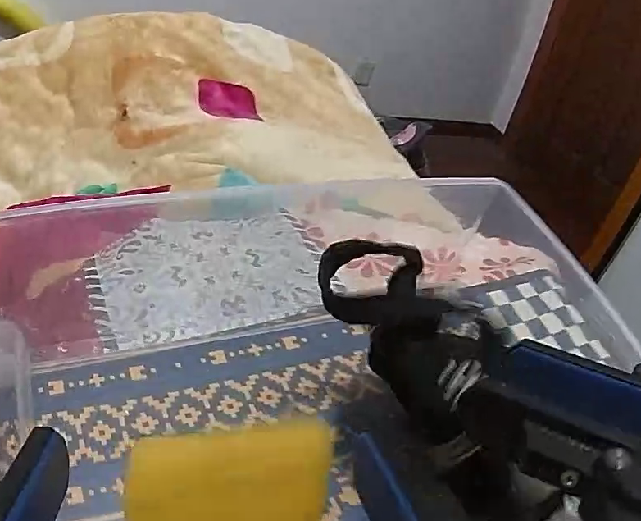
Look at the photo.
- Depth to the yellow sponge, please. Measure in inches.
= 5.6
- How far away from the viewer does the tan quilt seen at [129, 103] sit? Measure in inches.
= 23.0
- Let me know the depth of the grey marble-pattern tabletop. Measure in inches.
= not in this picture
